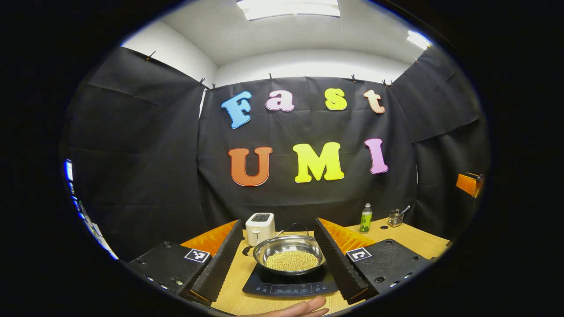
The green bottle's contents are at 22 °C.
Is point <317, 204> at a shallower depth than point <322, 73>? Yep
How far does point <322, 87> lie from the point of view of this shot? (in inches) 39
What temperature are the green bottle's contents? 22 °C
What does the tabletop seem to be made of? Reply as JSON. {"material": "wood"}
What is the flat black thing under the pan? An induction cooktop
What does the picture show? A fisheye view of a wooden table with a metal pan on a black cooktop, a white appliance and a green bottle, in front of black curtains with colourful letters.
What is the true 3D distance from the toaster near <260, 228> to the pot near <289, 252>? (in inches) 7
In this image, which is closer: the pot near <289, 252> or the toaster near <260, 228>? pot
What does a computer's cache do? It keeps frequently used data close at hand so it can be accessed faster.
